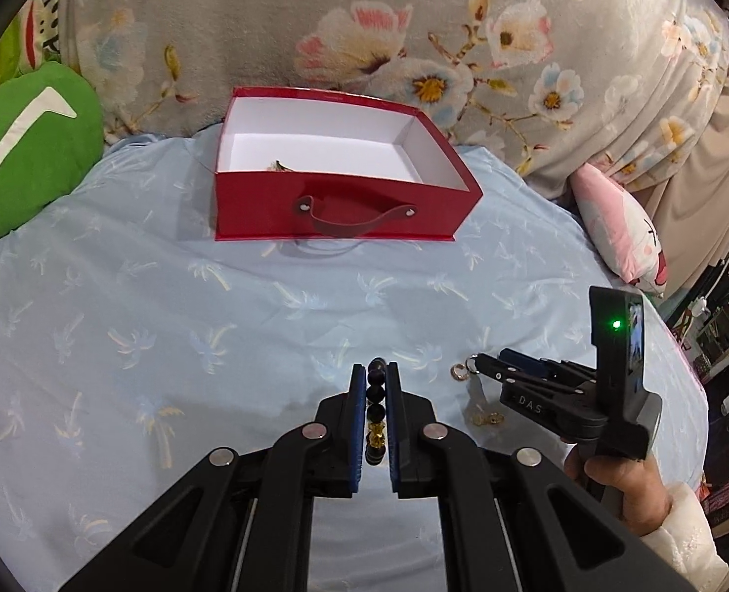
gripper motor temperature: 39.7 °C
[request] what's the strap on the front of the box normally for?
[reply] It's a handle for carrying or pulling the box.
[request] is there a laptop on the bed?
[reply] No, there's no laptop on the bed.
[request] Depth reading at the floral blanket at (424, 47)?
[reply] around 399 mm
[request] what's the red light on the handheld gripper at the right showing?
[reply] The light on that gripper is green, not red, and the photo doesn't show what it signals.
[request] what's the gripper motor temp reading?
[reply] 39.7 °C
